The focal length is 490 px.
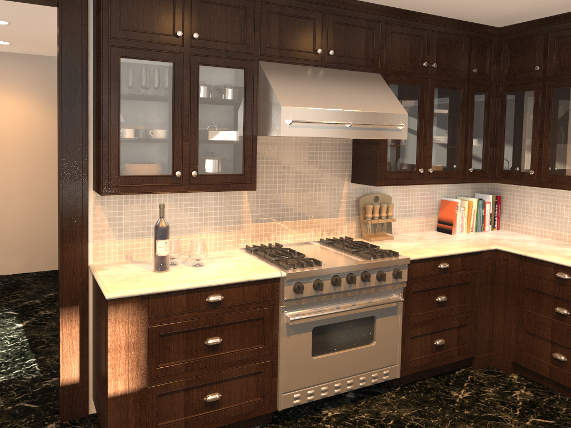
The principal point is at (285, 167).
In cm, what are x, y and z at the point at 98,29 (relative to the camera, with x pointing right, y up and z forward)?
(-99, 74, 262)

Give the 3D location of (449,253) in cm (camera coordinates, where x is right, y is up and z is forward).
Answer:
(113, -60, 340)

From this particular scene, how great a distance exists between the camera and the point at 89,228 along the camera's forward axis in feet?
9.39

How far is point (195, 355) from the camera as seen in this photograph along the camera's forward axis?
2.58 metres

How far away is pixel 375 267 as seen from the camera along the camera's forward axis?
3020mm

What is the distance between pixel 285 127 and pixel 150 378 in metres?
1.47

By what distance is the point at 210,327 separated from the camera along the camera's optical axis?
2.61 m

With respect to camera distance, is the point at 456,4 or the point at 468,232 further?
the point at 468,232

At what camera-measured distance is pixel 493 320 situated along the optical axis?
12.1 ft

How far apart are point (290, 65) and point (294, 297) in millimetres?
1403

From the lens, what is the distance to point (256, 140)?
3004 mm

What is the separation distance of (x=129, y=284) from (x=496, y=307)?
8.73 feet

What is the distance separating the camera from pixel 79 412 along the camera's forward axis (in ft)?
9.45

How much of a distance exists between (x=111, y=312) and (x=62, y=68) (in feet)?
4.47

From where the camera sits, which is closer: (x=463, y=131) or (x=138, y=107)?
(x=138, y=107)

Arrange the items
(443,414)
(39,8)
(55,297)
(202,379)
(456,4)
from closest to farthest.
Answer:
(202,379)
(443,414)
(456,4)
(39,8)
(55,297)

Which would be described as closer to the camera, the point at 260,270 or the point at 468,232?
the point at 260,270

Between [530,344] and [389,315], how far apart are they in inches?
43.4

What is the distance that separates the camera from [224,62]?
2.88 meters

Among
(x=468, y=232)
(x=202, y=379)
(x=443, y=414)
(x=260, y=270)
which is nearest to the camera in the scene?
(x=202, y=379)

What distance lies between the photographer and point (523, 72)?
12.4 ft

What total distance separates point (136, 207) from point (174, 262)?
408 millimetres

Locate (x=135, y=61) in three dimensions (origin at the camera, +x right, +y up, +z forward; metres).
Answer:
(-0.80, 0.57, 2.64)
